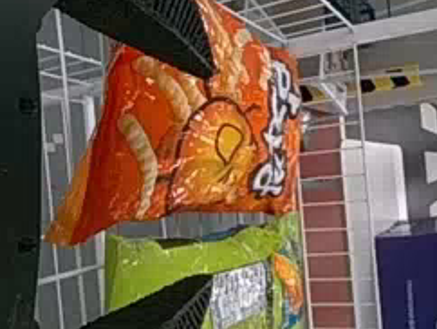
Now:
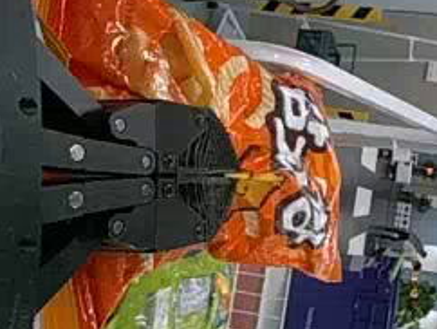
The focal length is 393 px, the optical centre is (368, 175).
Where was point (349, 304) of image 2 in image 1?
out of view
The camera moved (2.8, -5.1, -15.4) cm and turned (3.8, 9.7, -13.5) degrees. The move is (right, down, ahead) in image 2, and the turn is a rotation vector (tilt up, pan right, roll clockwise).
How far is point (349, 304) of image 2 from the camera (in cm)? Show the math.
Same point in image 1: out of view, so can't triangulate
Depth by eye ≈ 113.5 cm
